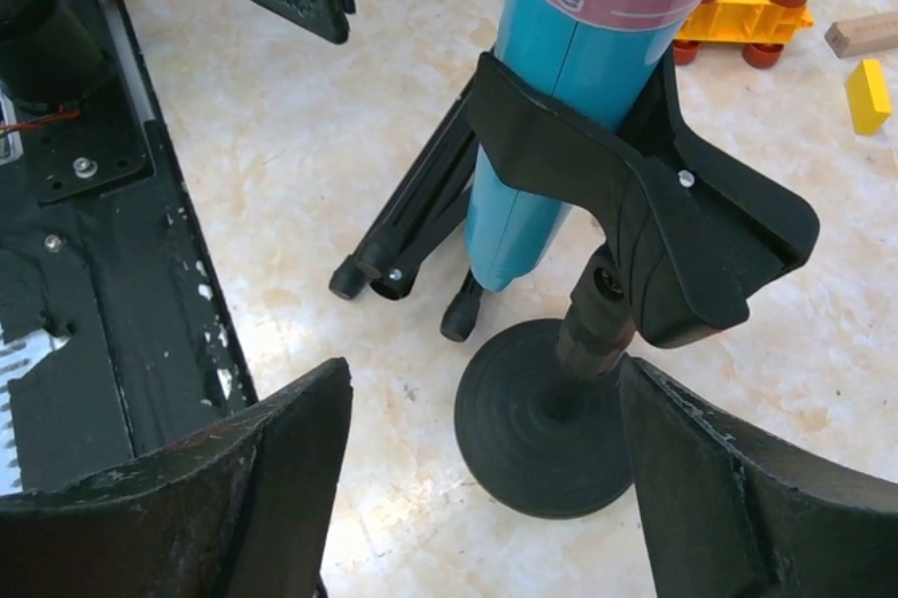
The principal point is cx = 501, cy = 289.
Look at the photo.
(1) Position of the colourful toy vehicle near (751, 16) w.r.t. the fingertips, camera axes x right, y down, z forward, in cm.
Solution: [18.5, -21.8, 26.7]
